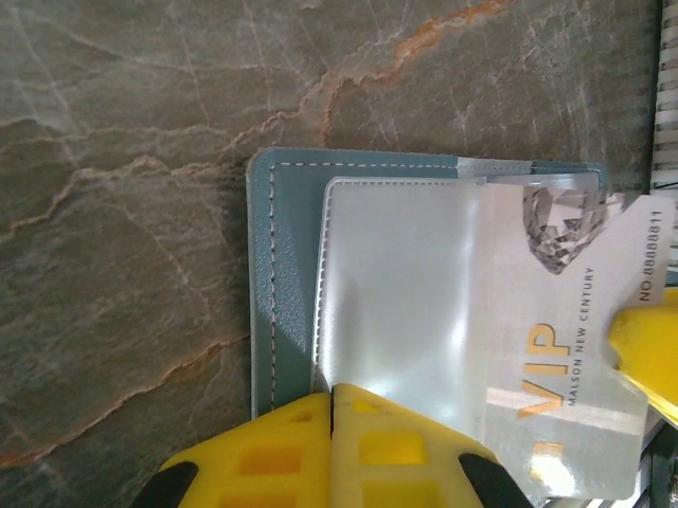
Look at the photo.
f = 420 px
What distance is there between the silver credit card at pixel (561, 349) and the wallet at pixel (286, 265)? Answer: 80 mm.
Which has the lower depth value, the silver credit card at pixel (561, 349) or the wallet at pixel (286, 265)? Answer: The wallet.
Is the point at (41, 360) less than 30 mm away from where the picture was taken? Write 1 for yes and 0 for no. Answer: 0
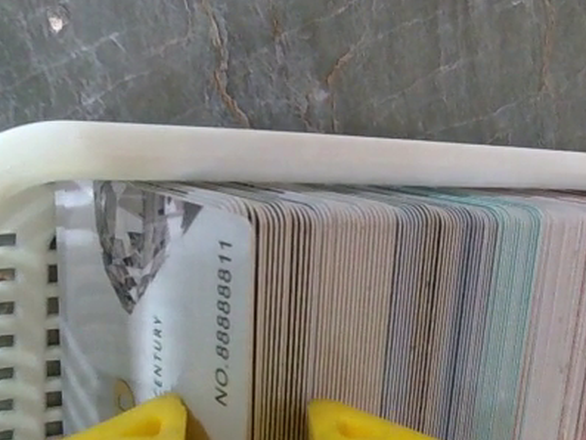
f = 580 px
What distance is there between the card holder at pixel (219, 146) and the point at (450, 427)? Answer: 67 mm.
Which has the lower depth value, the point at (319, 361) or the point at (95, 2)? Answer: The point at (319, 361).
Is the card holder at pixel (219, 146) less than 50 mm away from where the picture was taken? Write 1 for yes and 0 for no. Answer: 0
